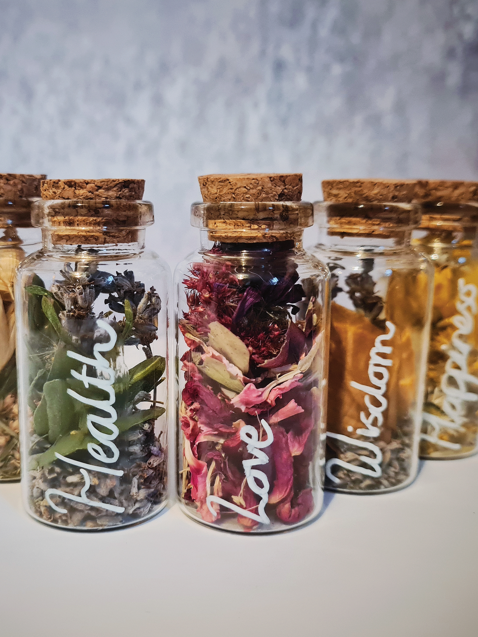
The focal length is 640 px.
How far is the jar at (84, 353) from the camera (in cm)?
12.0
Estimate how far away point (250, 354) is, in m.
0.10
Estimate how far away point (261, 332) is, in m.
0.10
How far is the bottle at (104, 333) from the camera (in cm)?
12.0
